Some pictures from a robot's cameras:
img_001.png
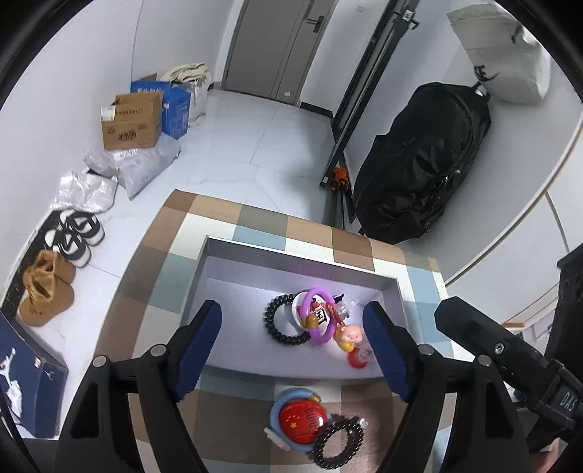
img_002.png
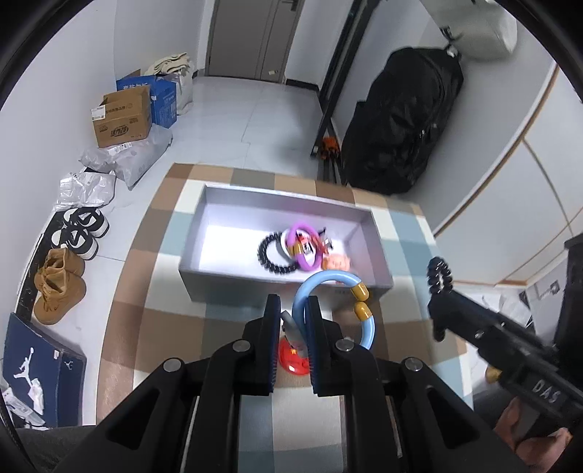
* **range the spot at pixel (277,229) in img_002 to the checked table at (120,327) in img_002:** 20.1 centimeters
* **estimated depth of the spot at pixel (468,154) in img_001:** 31.0 centimeters
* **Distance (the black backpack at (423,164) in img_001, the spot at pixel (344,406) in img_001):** 43.0 centimeters
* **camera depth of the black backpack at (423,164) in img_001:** 36.8 centimeters
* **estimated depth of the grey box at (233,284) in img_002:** 16.3 centimeters
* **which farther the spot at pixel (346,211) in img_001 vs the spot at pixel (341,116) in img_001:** the spot at pixel (341,116) in img_001
